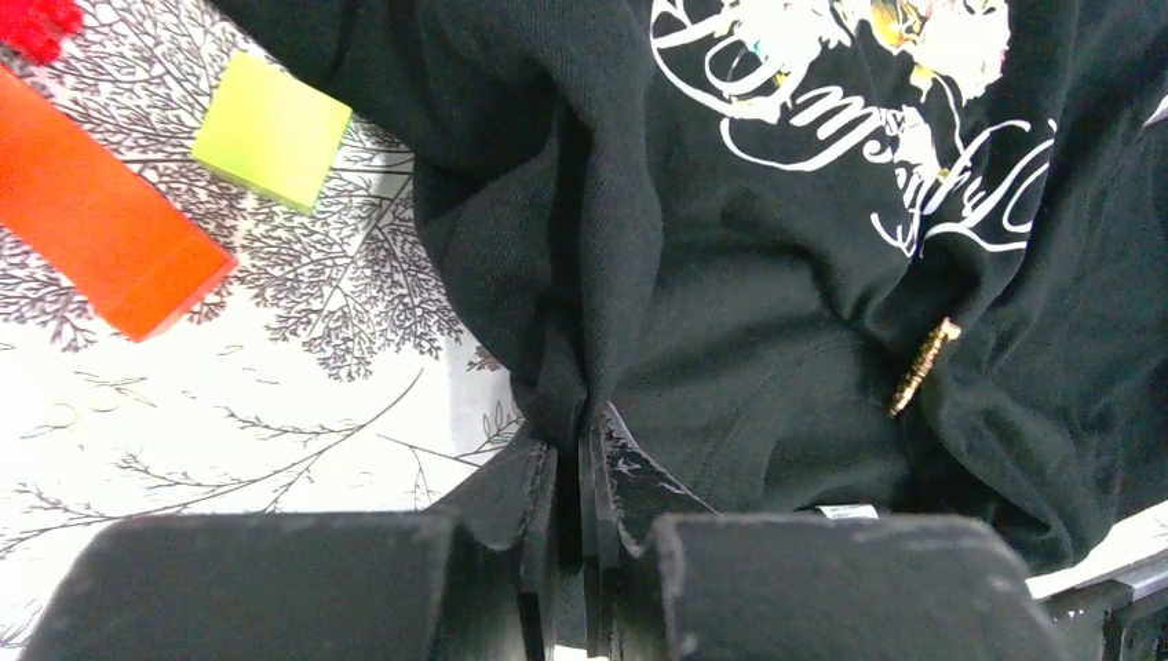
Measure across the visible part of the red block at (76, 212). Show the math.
Actual size ≈ 2.5 cm
Endpoints: (40, 254), (121, 162)
Size in the image = sqrt((121 - 40)^2 + (254 - 162)^2) = 123 px
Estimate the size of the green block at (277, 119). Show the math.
Actual size ≈ 2.6 cm
Endpoints: (247, 187), (295, 80)
Size in the image = sqrt((295 - 247)^2 + (187 - 80)^2) = 117 px
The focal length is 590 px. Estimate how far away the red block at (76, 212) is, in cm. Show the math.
Depth = focal length * actual size / size in the image = 590 * 2.5 / 123 = 12.0 cm
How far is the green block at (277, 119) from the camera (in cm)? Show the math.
Depth = focal length * actual size / size in the image = 590 * 2.6 / 117 = 13.1 cm
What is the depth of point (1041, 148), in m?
0.254
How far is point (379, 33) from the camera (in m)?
0.148
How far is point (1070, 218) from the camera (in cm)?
28.7
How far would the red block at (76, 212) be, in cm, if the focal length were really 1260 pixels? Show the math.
Depth = focal length * actual size / size in the image = 1260 * 2.5 / 123 = 25.6 cm
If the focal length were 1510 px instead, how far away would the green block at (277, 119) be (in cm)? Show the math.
Depth = focal length * actual size / size in the image = 1510 * 2.6 / 117 = 33.6 cm
